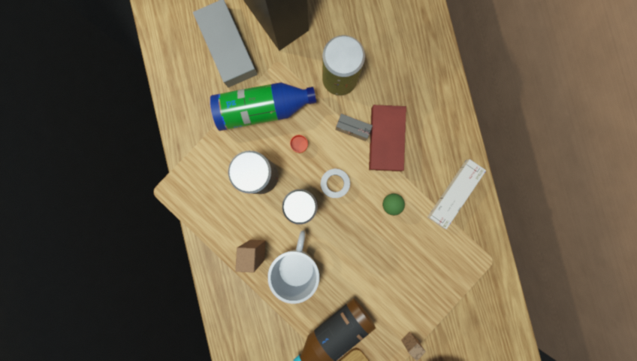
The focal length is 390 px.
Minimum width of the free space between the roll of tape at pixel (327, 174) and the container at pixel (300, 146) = 0.05 meters
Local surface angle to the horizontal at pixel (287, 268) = 0°
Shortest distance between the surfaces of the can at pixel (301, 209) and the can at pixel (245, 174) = 0.03 meters
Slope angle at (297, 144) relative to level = 1°
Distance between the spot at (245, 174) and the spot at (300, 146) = 0.15 meters
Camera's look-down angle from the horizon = 87°
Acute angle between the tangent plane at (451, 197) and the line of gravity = 90°
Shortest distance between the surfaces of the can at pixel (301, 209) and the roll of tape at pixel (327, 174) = 0.02 meters
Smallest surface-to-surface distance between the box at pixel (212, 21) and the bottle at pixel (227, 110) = 0.02 meters
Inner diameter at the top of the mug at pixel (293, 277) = 0.07 meters
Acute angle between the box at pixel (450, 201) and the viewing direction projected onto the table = 37°
